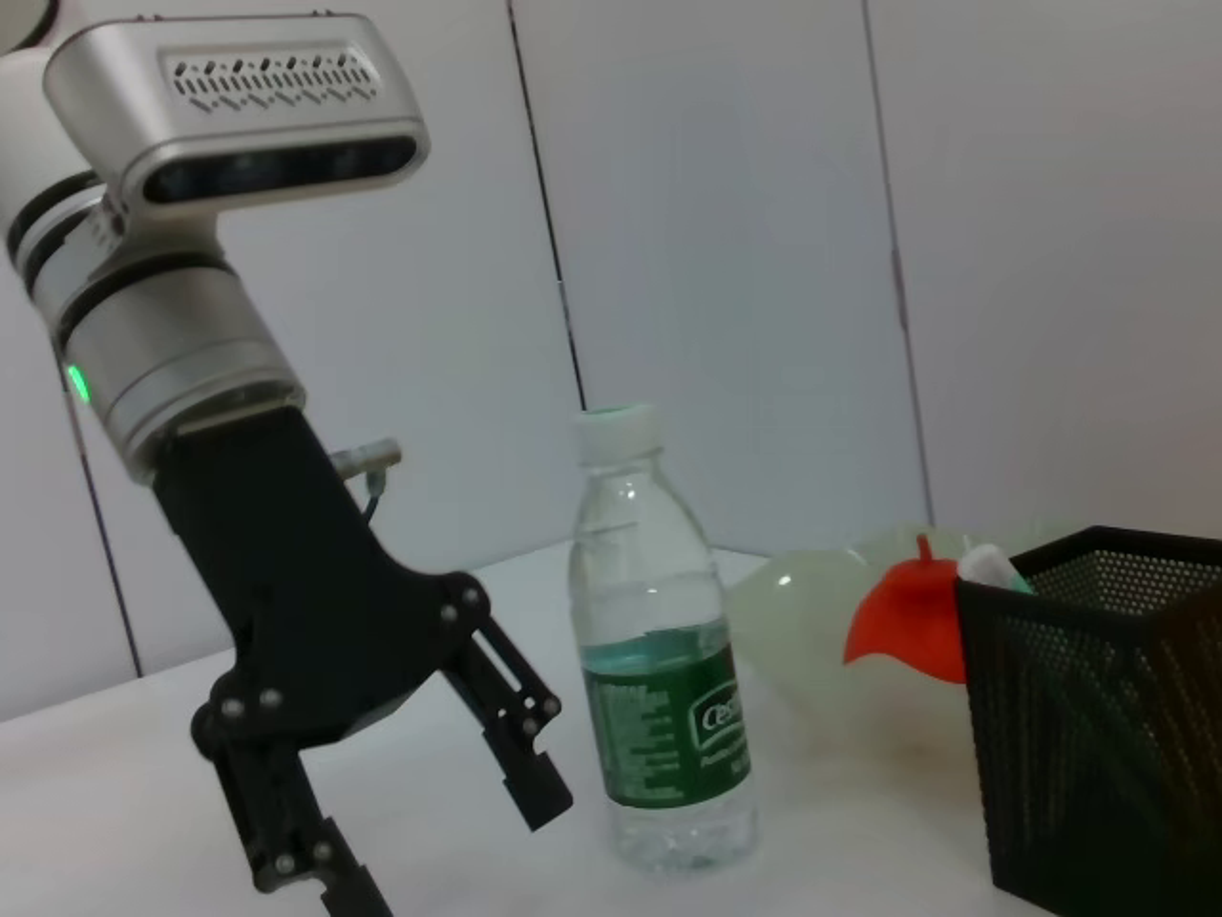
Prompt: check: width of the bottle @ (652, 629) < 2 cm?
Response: Nope

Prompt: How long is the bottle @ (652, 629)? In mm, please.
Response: Approx. 177 mm

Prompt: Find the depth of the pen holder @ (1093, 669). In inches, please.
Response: Approx. 13.4 in

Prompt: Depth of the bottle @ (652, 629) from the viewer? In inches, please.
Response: Approx. 16.7 in

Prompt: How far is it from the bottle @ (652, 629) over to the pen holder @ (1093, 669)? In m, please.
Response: Approx. 0.152 m

